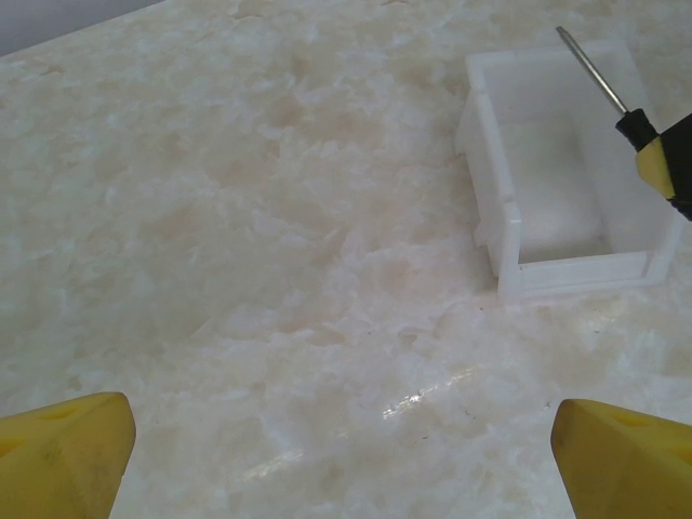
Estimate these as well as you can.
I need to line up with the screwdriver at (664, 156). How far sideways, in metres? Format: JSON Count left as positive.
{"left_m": -0.168}
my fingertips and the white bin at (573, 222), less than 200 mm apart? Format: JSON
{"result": false}
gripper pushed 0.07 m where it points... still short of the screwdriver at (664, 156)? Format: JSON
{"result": true}
